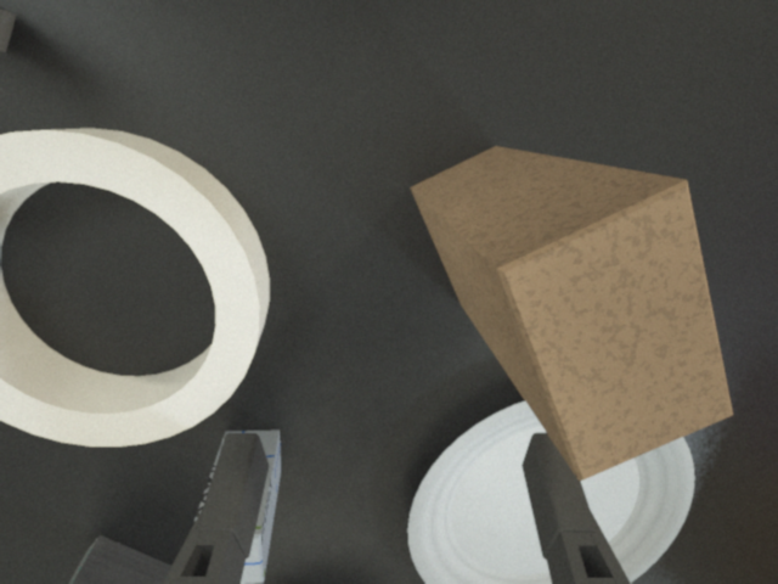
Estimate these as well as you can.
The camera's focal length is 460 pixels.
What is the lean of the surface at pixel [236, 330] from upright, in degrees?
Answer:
Around 90 degrees.
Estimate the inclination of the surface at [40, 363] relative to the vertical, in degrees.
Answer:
Around 0 degrees.
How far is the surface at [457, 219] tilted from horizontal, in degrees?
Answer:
Around 90 degrees.
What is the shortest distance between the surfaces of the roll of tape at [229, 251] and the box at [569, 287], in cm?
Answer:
Around 6 centimeters.
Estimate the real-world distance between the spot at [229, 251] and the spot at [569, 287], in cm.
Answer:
Around 10 centimeters.
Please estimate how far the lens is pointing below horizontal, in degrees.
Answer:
Around 68 degrees.
